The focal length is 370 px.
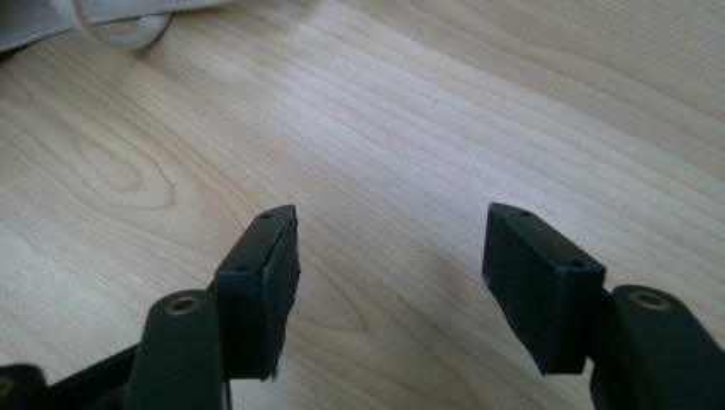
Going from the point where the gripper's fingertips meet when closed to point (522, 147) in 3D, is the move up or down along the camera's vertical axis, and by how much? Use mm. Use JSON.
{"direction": "up", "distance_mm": 27}

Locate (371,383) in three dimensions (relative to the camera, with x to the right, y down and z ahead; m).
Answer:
(0.003, 0.054, 0.112)

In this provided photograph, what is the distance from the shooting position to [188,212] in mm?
125

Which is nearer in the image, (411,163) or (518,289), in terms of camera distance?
(518,289)

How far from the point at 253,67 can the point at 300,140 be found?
1.38 inches

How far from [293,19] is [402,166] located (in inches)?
2.88

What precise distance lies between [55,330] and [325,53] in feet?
0.424

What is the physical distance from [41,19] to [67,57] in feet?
0.054

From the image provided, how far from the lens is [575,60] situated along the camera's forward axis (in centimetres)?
14.0

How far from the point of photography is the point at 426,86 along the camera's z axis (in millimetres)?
137

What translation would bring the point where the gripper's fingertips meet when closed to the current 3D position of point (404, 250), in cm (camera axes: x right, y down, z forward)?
(0.5, 0.8, 1.0)

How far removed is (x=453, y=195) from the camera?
0.416ft

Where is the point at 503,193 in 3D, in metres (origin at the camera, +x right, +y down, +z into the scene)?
(0.048, -0.004, 0.127)

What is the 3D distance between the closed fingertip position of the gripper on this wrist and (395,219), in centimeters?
1.3

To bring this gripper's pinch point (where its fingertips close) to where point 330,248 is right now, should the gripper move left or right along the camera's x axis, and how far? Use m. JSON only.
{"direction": "left", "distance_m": 0.019}

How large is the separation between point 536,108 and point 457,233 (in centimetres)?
5.6

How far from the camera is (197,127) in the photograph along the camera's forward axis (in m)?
0.133

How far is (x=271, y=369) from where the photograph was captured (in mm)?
72

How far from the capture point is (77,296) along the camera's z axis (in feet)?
0.386

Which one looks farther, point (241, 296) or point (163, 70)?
point (163, 70)

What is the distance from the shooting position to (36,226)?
0.405ft

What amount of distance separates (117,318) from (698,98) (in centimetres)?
21.6

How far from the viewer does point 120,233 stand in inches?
4.84

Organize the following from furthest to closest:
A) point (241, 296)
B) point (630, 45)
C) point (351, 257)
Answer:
point (630, 45), point (351, 257), point (241, 296)

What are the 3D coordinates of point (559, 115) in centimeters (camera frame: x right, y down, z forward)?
(7.2, -3.3, 13.5)

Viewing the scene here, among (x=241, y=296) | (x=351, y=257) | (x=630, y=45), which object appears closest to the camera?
(x=241, y=296)
